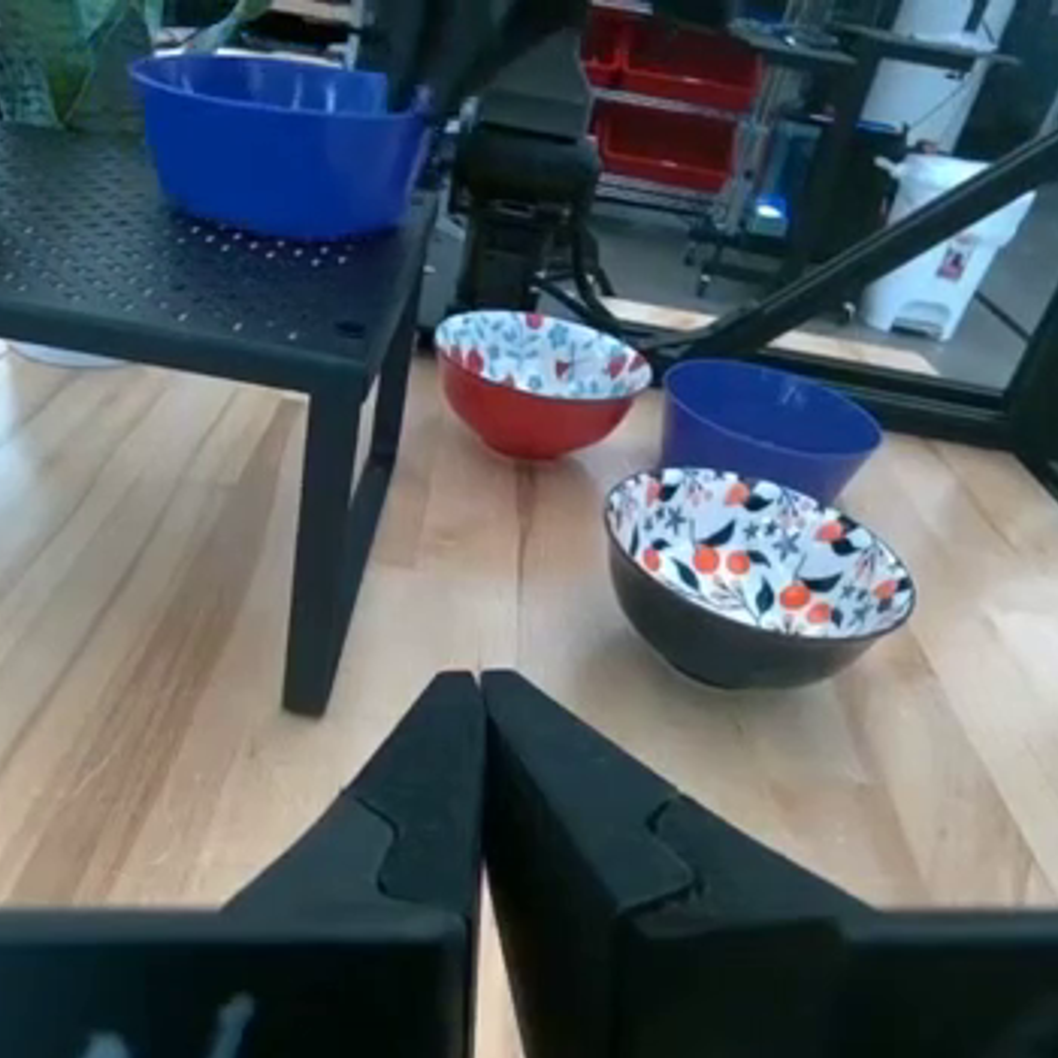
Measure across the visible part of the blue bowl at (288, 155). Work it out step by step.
True size: about 10.0 cm
Opposite edges: (146, 127), (418, 169)
Size in pixels = sqrt((418 - 146)^2 + (169 - 127)^2) = 275 px
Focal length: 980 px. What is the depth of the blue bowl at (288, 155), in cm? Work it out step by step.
Depth = focal length * true size / size in pixels = 980 * 10.0 / 275 = 35.6 cm
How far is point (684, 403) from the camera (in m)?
0.557
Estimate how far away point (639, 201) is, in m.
3.707
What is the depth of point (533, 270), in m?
0.639
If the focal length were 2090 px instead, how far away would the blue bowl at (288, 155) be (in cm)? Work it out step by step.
Depth = focal length * true size / size in pixels = 2090 * 10.0 / 275 = 76.0 cm
